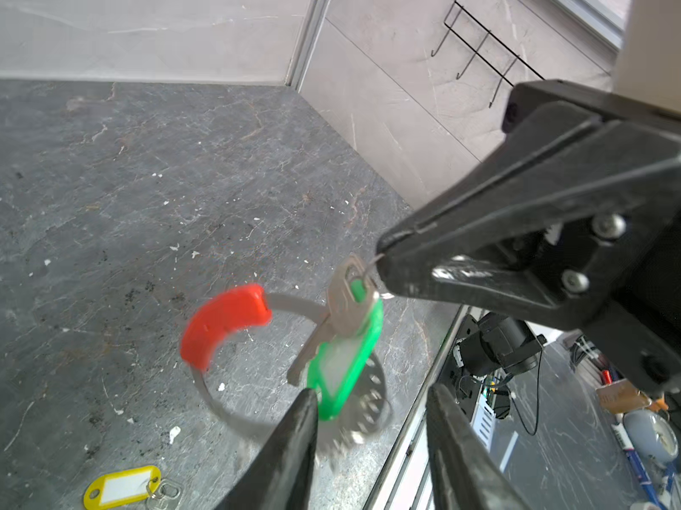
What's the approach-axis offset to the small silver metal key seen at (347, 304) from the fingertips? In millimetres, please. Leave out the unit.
16
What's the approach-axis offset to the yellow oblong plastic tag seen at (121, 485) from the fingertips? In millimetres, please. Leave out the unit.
68
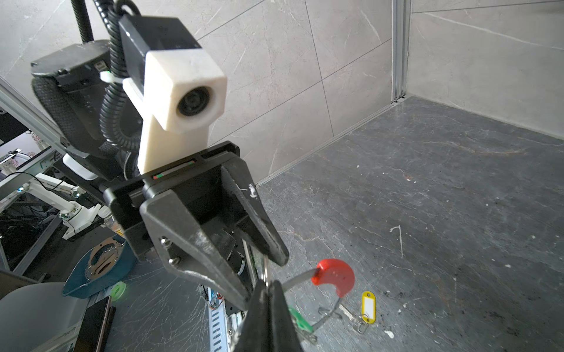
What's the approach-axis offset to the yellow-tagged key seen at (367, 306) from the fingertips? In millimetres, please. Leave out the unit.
156
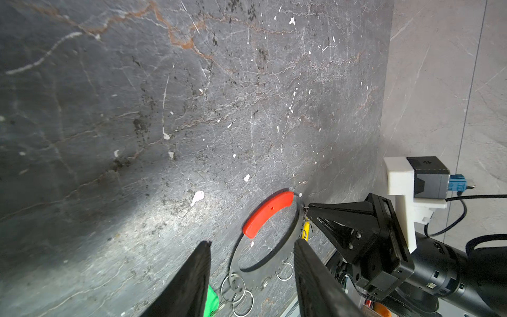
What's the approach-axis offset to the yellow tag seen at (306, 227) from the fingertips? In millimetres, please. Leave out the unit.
131
